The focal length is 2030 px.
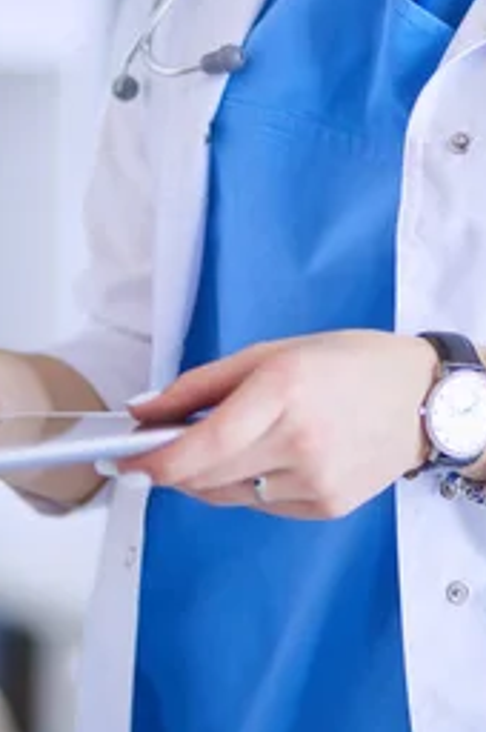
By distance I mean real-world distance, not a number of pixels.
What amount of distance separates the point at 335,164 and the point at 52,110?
51.1 inches

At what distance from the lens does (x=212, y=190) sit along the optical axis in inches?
48.6

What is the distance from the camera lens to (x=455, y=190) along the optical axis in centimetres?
110

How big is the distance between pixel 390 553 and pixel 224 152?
262 mm

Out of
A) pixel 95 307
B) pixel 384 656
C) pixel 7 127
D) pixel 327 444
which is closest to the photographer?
pixel 327 444

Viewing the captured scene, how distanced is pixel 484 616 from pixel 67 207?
1441 mm

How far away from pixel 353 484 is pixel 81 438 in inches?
5.3

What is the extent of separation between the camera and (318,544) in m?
1.18

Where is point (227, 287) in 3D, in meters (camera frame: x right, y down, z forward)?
(-0.01, -0.05, 1.22)

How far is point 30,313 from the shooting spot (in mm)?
2440

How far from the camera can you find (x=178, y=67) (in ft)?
4.17

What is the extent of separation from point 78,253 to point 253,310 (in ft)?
4.76

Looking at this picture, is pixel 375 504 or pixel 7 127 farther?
pixel 7 127

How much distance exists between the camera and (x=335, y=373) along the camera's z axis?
37.6 inches

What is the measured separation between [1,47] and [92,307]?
4636 millimetres

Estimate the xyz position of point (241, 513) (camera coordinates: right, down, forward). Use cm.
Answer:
(0, 9, 123)

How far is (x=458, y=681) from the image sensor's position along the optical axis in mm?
1105

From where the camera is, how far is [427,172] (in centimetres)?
111

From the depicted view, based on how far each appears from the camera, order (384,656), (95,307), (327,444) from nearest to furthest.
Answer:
1. (327,444)
2. (384,656)
3. (95,307)

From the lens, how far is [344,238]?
1162 mm

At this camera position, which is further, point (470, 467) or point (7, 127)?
point (7, 127)

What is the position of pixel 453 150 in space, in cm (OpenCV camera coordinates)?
(11, -12, 110)

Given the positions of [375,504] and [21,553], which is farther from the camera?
[21,553]
